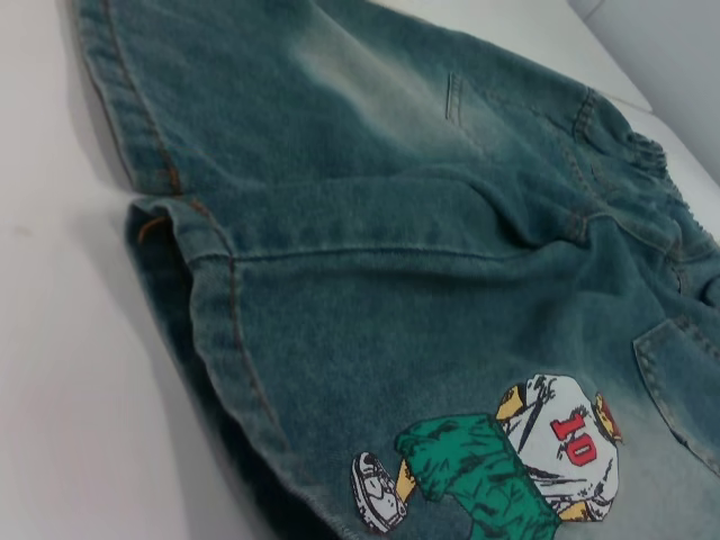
> Tell me the distance from the viewpoint to the surface at 137,235.
23.3 centimeters.
> Tell me the distance from the viewpoint to the surface at 600,63.
84.2 centimeters.
> Tell me the distance from the viewpoint to the surface at 249,296.
23.5 centimeters.
> Tell me the distance from the viewpoint to the surface at 332,494.
21.1 centimeters.
